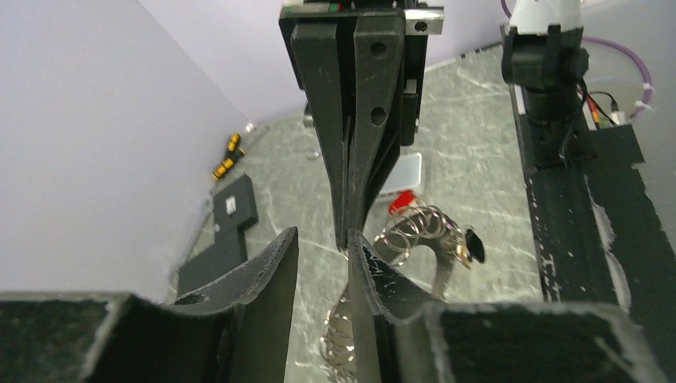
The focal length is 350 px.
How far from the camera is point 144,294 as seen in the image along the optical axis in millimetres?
709

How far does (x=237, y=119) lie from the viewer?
3.333 feet

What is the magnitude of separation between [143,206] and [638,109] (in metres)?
0.871

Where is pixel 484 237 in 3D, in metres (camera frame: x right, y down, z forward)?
(0.195, 0.058, 0.454)

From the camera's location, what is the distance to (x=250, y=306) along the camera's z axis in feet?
0.224

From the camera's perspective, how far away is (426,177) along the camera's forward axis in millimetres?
563

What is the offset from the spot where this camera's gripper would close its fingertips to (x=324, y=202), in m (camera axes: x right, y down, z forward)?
(-0.019, -0.001, 0.506)

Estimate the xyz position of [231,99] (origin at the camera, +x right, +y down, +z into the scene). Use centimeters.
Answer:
(-30.5, -27.2, 99.1)

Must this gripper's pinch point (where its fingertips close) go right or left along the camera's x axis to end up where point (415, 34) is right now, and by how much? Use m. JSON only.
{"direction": "right", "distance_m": 0.044}

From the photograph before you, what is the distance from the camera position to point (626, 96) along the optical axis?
0.465m

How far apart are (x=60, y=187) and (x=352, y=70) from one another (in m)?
0.670

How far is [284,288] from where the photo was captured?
0.103 meters

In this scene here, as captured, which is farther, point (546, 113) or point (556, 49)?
point (546, 113)

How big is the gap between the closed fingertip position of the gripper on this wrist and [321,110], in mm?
68

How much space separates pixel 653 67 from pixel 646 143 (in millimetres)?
138

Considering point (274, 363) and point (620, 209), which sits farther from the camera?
point (620, 209)

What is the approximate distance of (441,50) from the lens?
754 millimetres

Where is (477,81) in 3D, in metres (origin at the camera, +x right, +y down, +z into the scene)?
(0.260, -0.208, 0.636)

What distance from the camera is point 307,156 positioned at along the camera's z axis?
0.775m

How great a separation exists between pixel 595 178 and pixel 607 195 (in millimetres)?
28

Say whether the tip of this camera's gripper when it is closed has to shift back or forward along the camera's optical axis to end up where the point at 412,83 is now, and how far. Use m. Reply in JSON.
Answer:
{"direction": "forward", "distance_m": 0.049}

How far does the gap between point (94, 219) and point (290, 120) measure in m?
0.493

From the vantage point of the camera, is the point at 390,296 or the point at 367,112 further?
the point at 367,112

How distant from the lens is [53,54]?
2.065ft

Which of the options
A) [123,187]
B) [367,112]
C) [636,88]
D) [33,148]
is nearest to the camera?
[367,112]

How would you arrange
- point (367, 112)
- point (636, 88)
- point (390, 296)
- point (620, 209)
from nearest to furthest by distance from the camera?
1. point (390, 296)
2. point (367, 112)
3. point (620, 209)
4. point (636, 88)

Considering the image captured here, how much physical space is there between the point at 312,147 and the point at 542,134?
46.1cm
